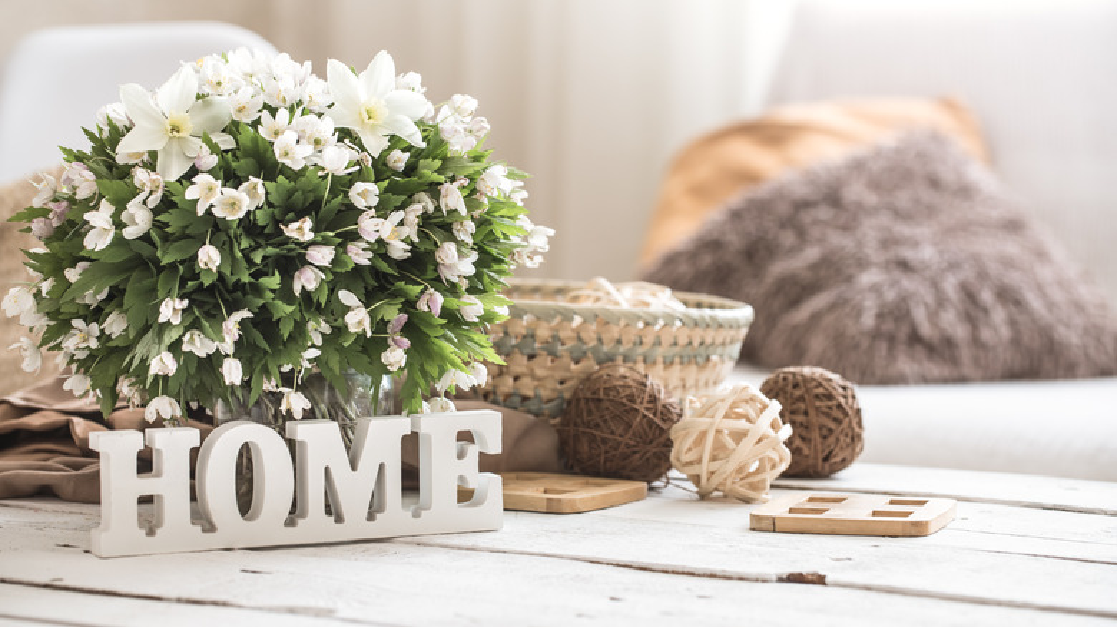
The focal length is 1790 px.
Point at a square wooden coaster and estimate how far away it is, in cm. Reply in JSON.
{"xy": [854, 514], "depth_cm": 90.8}
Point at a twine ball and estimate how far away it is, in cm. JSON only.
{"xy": [619, 425], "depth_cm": 100.1}
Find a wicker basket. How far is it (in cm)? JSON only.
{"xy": [603, 339], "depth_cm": 104.3}
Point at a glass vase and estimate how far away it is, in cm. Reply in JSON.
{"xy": [318, 410], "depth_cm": 88.2}
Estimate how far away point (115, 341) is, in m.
0.840
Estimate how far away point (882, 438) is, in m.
1.262
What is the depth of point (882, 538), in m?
0.885
